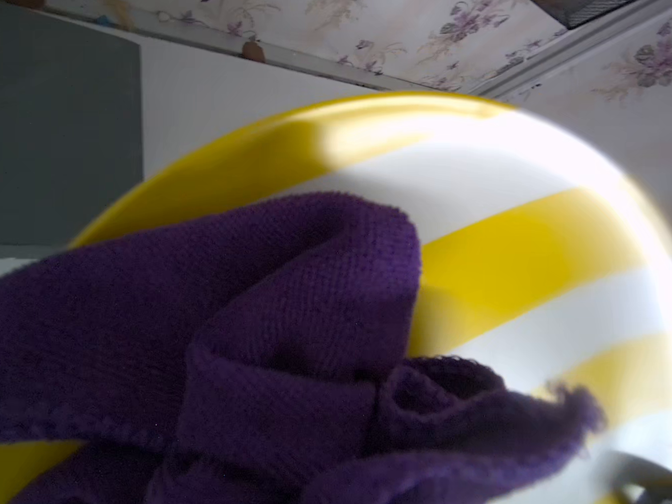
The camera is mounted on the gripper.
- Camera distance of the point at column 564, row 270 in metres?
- 0.119 m
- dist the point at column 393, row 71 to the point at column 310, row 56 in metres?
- 0.167 m
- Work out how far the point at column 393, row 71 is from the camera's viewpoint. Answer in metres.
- 0.579 m
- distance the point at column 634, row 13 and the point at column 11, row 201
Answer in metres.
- 0.822 m
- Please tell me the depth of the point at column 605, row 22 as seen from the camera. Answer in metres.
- 0.551 m
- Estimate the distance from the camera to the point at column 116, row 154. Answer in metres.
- 0.280 m
